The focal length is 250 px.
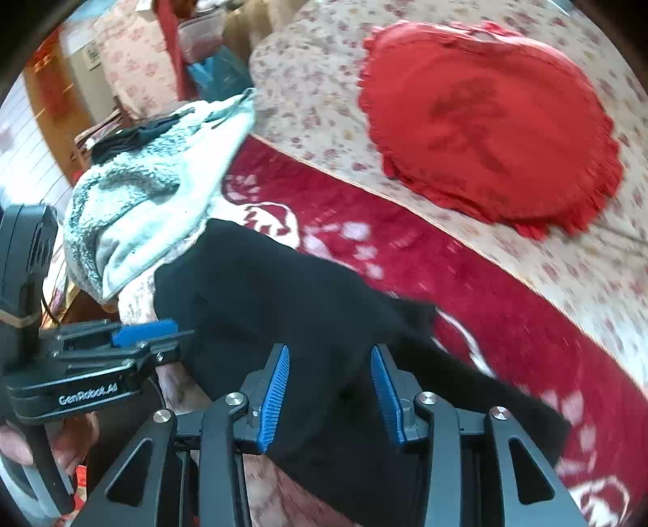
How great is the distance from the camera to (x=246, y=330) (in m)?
0.18

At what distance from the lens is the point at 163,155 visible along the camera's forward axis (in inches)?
13.16

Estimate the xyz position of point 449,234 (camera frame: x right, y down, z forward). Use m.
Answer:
(0.131, -0.055, 0.236)

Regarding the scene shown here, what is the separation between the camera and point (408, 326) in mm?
151

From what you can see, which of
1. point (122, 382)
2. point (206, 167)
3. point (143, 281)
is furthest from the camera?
point (206, 167)

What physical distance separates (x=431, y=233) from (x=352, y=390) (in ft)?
0.59

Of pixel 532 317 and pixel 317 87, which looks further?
pixel 317 87

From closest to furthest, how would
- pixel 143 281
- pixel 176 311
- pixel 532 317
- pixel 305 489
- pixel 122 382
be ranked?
pixel 122 382
pixel 305 489
pixel 532 317
pixel 176 311
pixel 143 281

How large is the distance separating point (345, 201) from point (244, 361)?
226mm

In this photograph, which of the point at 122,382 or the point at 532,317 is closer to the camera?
the point at 122,382

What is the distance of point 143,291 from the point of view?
0.31 metres

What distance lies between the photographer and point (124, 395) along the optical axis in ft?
0.27

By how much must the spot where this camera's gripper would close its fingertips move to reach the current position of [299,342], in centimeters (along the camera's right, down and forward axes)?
(-1.9, 0.1, 3.7)

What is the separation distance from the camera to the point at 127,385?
0.275 feet

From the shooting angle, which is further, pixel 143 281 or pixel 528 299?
pixel 143 281

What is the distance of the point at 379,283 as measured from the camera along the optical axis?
211 millimetres

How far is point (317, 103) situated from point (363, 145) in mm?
171

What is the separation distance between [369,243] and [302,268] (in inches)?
3.31

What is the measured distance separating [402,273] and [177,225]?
0.36 meters

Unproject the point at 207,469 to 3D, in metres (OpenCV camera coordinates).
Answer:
(-0.030, 0.047, 0.046)

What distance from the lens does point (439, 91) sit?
21.8cm

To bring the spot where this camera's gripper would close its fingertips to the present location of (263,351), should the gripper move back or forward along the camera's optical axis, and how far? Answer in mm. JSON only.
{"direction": "forward", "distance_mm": 44}

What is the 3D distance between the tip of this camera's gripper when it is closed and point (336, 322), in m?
0.04

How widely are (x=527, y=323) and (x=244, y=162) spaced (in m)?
0.49

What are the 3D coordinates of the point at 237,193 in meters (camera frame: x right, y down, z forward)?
(-0.157, -0.166, 0.400)

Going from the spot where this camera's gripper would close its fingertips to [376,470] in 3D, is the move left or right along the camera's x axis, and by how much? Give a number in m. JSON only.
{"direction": "right", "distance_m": 0.030}

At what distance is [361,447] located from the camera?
12.9 centimetres
